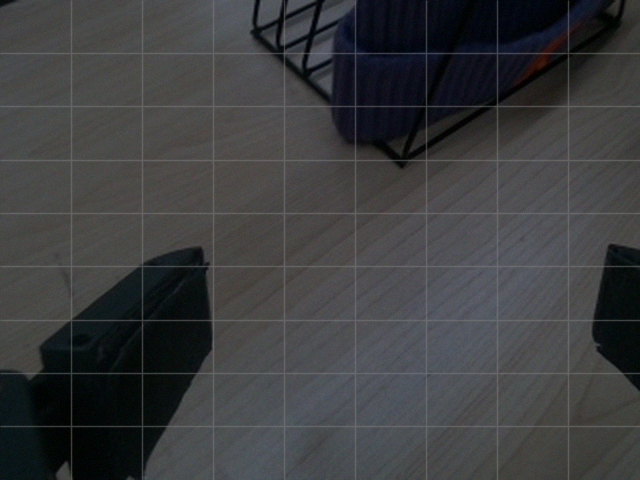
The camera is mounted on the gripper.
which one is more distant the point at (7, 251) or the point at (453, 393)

point at (7, 251)

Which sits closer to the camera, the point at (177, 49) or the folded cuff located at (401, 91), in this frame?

folded cuff located at (401, 91)

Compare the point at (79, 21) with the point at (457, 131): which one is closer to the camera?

point at (457, 131)

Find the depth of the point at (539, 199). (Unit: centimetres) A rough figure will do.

21

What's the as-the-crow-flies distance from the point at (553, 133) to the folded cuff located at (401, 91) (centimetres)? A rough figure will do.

9

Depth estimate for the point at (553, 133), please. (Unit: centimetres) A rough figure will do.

23

